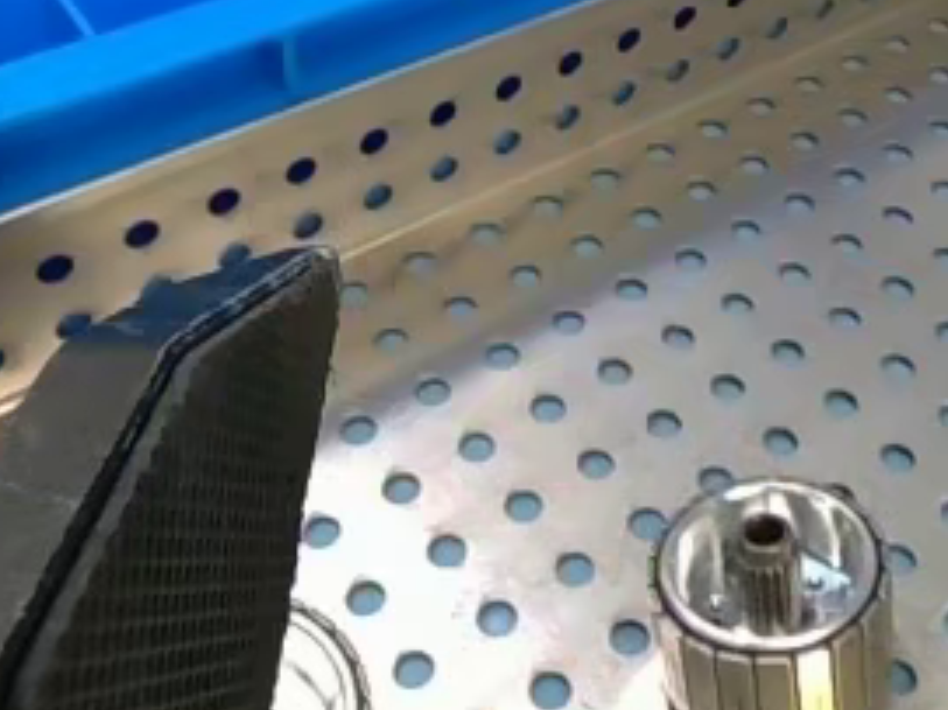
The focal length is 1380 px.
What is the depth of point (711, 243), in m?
0.283
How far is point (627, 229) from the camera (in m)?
0.283
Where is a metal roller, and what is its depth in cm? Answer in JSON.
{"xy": [771, 585], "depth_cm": 19.2}
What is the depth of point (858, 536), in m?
0.201
